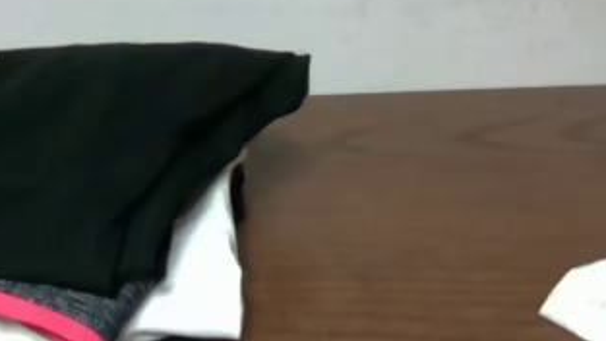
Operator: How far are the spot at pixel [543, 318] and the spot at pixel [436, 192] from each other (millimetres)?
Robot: 143
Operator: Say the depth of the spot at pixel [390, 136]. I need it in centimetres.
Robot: 54.1
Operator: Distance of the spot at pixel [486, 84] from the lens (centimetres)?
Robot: 62.4
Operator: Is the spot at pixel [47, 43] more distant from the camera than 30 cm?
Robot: Yes.
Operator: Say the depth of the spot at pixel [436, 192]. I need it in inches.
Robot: 18.2
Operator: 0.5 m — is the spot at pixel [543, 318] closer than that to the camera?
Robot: Yes.
